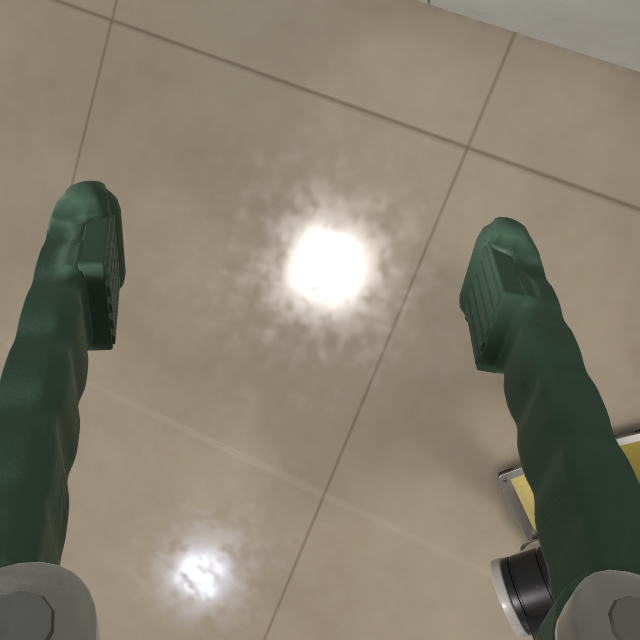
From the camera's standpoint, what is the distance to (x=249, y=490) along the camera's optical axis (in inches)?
53.58

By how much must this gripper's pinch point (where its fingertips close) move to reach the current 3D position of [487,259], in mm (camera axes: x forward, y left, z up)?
(-13, -52, -4)

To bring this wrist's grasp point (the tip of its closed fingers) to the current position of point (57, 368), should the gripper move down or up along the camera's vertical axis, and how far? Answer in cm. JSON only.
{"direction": "down", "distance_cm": 2.9}

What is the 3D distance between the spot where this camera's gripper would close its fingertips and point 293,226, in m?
1.06

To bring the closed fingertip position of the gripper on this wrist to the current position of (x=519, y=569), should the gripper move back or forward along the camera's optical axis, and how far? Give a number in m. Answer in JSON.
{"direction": "forward", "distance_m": 0.545}

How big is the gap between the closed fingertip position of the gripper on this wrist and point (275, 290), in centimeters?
108.8

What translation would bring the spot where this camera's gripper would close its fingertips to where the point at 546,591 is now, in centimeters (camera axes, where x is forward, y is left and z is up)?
(51.8, -27.5, -34.4)

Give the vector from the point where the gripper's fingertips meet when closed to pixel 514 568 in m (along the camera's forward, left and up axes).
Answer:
(0.550, -0.248, -0.330)

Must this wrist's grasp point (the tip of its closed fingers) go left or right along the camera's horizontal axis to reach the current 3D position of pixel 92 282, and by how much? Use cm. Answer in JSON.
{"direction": "left", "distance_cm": 4.7}

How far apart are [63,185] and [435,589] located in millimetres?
1240

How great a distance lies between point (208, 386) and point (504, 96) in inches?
34.05

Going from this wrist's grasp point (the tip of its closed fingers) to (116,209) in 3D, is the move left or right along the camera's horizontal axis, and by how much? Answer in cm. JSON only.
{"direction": "left", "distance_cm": 4.9}

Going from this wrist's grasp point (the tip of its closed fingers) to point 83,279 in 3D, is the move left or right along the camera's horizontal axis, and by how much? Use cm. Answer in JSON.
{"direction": "left", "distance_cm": 4.8}

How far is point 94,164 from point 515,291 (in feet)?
4.38

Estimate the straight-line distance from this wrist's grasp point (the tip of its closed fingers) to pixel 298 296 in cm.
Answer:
107.5

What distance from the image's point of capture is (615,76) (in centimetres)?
103.6

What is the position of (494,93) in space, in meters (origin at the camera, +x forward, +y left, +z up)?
(1.088, -0.326, 0.423)

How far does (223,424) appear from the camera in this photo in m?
1.35

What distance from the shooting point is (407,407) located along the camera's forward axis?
123.4 cm

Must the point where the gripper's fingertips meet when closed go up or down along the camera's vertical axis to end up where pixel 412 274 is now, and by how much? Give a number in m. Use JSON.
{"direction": "up", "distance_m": 0.072}
